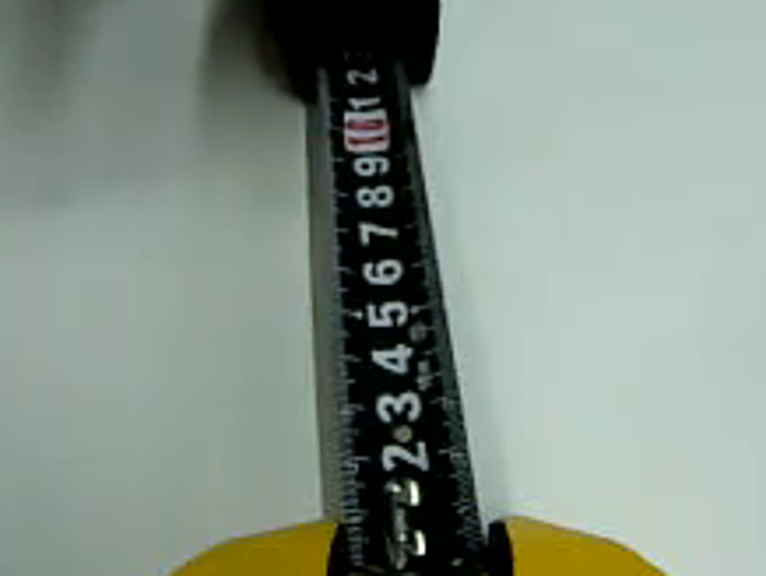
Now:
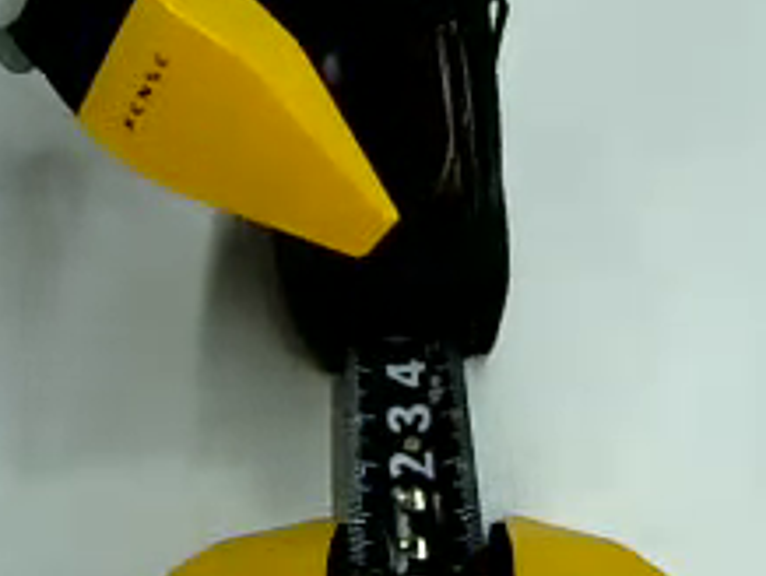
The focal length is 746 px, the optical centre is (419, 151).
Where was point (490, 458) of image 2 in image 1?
[438, 178]
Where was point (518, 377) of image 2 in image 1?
[459, 121]
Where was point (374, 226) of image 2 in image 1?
out of view
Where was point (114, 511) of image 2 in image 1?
[128, 242]
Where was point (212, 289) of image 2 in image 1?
[207, 75]
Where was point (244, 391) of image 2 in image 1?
[237, 143]
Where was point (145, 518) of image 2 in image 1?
[156, 243]
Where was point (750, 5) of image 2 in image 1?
out of view
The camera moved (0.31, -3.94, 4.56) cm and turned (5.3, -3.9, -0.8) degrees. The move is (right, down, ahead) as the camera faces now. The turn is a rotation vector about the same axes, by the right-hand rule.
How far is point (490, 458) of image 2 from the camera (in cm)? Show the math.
In image 1: (438, 178)
Lens distortion: too large to triangulate
Depth: about 14.7 cm
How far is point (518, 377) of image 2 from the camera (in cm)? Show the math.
In image 1: (459, 121)
Lens distortion: too large to triangulate
Depth: about 16.0 cm
